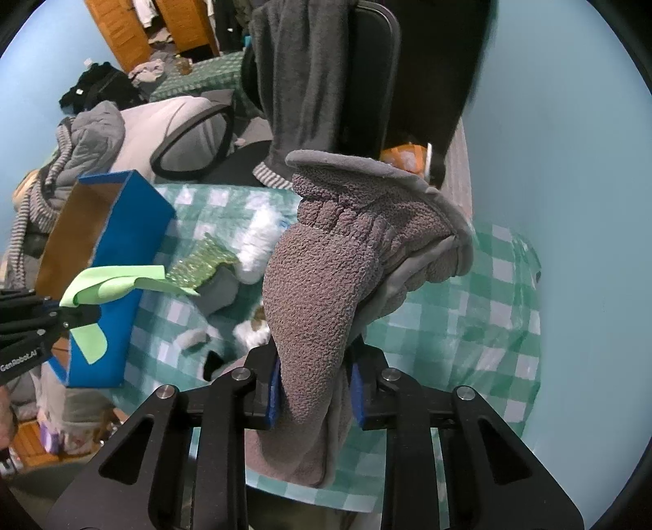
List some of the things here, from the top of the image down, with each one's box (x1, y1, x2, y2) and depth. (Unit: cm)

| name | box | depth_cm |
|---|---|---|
| black chair | [150, 0, 401, 187] | 67.7 |
| white pillow | [111, 96, 226, 182] | 92.5 |
| orange plastic package | [380, 144, 427, 178] | 76.1 |
| white plush toy | [235, 205, 288, 285] | 27.6 |
| green plush toy | [167, 233, 239, 317] | 24.9 |
| white plush toy | [233, 300, 271, 354] | 24.2 |

